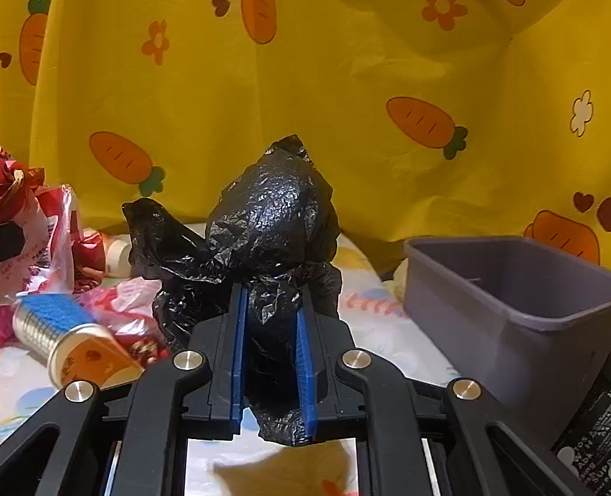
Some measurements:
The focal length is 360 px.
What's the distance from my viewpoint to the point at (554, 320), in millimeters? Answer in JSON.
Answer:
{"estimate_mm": 213}
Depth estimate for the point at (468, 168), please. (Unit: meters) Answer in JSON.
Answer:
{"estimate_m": 0.63}
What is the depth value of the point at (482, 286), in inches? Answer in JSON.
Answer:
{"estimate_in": 18}
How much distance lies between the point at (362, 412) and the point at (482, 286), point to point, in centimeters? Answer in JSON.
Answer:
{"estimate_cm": 47}
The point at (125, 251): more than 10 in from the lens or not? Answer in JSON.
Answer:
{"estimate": true}
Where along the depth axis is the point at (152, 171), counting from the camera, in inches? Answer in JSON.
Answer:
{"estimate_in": 24}
